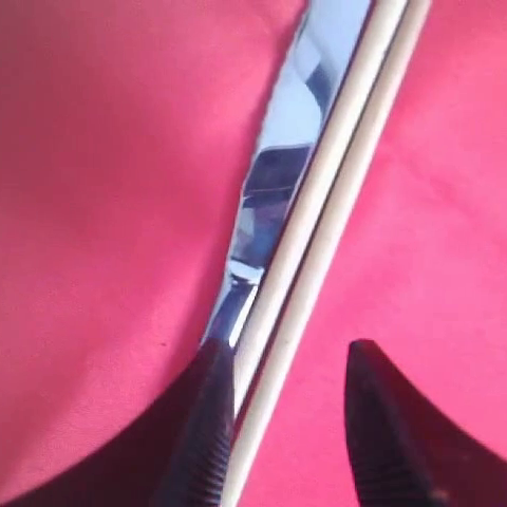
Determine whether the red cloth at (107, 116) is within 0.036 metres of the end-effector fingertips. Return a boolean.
False

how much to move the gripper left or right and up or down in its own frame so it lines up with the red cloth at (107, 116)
0.051 metres to the left and 0.053 metres up

